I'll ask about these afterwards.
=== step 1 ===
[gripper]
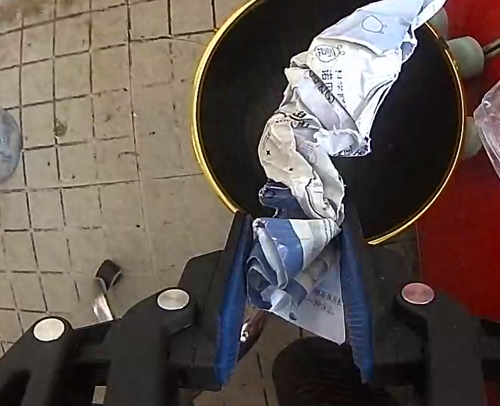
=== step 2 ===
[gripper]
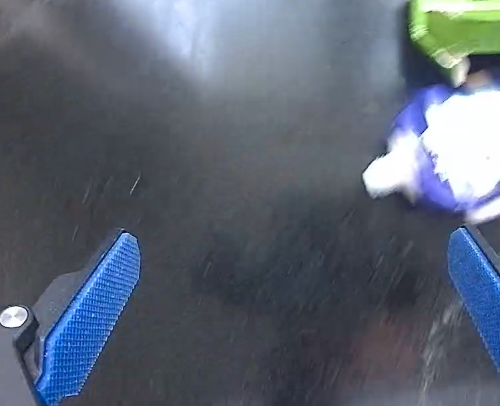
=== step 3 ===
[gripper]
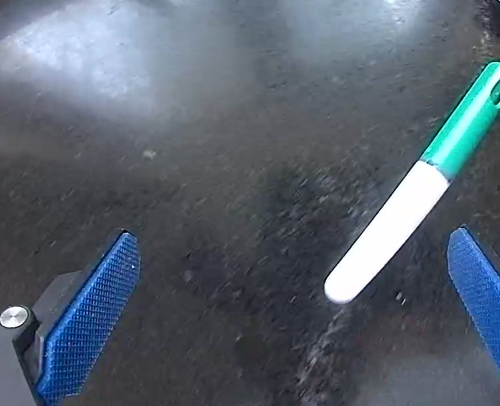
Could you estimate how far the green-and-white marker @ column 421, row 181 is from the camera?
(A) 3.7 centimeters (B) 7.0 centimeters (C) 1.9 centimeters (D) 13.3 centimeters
(D)
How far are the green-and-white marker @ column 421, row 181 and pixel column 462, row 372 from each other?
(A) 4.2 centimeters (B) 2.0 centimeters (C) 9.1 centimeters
(C)
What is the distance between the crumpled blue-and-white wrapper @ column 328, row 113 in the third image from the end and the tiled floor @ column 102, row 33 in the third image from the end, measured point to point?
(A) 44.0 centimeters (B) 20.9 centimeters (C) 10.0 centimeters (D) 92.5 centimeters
(D)
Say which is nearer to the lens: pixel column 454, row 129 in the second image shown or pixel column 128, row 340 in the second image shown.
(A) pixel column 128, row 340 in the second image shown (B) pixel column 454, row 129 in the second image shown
(B)
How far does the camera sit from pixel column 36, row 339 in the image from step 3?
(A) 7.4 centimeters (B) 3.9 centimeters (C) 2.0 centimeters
(A)
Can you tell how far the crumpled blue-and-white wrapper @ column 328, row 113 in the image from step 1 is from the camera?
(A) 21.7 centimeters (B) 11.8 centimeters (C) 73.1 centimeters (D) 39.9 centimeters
(B)
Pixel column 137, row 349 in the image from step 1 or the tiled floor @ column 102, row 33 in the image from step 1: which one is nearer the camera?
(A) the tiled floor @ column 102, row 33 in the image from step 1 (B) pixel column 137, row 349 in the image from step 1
(B)
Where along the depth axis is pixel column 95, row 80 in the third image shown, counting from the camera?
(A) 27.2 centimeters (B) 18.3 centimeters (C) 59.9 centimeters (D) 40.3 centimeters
(B)
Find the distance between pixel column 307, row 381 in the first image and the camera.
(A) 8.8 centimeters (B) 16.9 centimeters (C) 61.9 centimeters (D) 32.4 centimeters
(C)
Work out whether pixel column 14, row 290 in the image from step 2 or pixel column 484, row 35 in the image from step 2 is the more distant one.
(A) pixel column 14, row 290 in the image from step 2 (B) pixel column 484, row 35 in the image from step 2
(A)
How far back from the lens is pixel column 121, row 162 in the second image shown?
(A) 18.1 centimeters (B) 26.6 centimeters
(A)
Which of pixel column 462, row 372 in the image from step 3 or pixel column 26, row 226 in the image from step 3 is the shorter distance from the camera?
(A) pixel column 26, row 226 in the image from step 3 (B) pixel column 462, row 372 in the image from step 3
(B)
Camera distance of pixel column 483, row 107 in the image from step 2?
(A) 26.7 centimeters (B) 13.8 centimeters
(B)
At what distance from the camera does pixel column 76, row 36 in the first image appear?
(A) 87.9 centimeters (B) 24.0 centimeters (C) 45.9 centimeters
(A)
